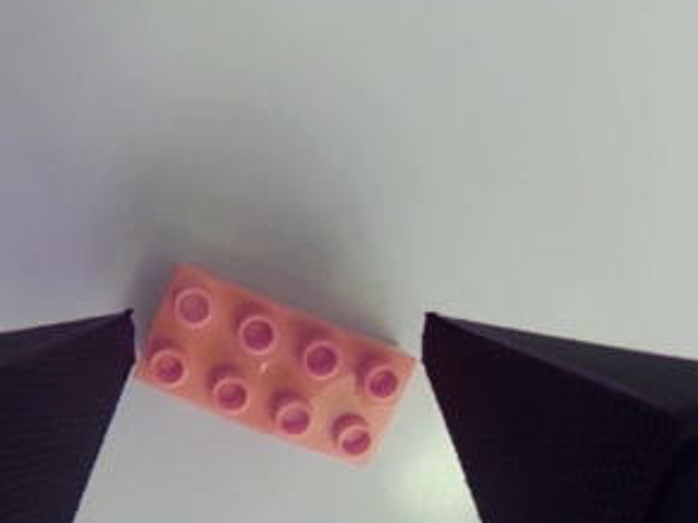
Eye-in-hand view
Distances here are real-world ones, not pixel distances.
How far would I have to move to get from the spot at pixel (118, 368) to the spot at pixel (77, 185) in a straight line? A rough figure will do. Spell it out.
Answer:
Sixty millimetres
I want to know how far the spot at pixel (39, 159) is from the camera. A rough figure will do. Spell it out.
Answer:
One hundred thirty-five millimetres
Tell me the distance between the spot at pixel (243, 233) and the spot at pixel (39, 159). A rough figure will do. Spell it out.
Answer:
Sixty-three millimetres
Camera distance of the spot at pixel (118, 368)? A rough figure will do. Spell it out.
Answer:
One hundred six millimetres
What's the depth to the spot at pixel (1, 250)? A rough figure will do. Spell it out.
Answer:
One hundred thirty-four millimetres
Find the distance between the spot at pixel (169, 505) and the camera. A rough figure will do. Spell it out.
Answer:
One hundred forty-four millimetres
